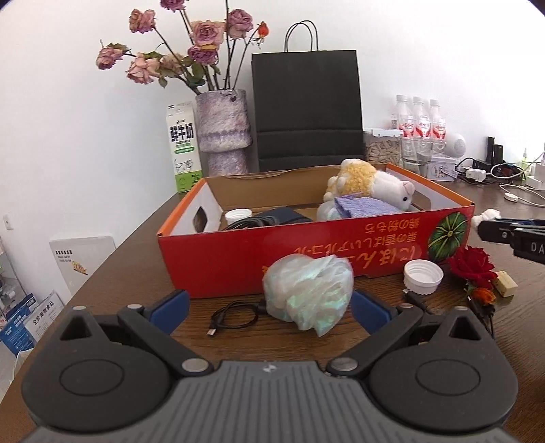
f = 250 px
### Camera-to-pixel (x=291, y=307) range?
a: 17 cm b: 11 cm
a

### Measure pixel (x=368, y=276) to pixel (x=291, y=307), straight line.
a: 23 cm b: 11 cm
b

### How far do you reckon pixel (x=254, y=222) is from pixel (x=131, y=35)?
a: 38 cm b: 53 cm c: 106 cm d: 75 cm
d

### How far back from the lens is pixel (x=368, y=276)?
a: 34 cm b: 24 cm
b

### How far is pixel (x=359, y=131) from where the picture was taken?
a: 33 cm b: 55 cm c: 91 cm
b

